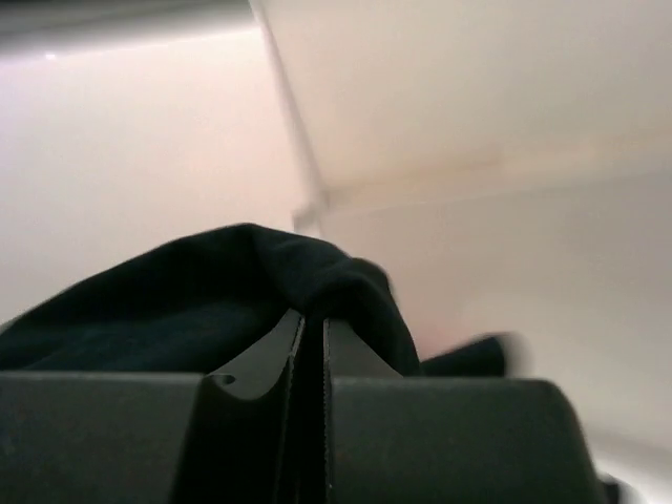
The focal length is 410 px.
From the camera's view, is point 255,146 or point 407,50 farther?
point 255,146

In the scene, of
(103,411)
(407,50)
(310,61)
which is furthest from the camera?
(310,61)

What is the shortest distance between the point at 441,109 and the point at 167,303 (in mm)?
640

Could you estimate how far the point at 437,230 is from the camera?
79.7 centimetres

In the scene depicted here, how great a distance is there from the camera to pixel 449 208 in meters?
0.748

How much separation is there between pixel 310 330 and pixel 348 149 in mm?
797

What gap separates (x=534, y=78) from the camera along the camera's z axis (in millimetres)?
572

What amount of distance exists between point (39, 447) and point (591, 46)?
0.658 meters

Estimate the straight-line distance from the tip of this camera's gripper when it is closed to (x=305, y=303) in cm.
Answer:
3.1

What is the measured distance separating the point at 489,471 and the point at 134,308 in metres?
0.159

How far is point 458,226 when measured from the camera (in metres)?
0.756

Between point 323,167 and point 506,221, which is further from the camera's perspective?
point 323,167

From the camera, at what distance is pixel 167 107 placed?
30.13 inches

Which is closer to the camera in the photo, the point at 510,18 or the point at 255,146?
the point at 510,18

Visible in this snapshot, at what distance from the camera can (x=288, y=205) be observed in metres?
0.896

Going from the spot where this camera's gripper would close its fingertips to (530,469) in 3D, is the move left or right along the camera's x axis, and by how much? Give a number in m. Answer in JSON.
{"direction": "right", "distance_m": 0.020}

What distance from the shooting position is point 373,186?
0.878m

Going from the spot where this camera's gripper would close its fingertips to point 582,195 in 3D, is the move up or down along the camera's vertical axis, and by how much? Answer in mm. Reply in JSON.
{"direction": "up", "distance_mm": 105}

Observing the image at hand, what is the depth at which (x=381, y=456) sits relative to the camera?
30 mm

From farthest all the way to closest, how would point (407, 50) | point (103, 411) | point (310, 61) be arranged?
point (310, 61) > point (407, 50) > point (103, 411)

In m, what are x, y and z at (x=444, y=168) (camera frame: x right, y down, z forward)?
(0.195, -0.162, 0.741)

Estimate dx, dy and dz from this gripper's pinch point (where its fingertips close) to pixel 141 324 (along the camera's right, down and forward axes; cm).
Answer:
(-7.0, 0.9, 1.0)

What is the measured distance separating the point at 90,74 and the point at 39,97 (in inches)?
3.60

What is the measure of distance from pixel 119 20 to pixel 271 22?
27.9 cm

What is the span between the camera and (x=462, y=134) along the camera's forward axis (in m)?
0.685

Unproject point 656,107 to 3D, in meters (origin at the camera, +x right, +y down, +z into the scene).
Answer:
(0.396, -0.186, 0.503)

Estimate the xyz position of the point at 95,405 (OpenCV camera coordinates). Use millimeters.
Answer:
(-19, 12, 32)
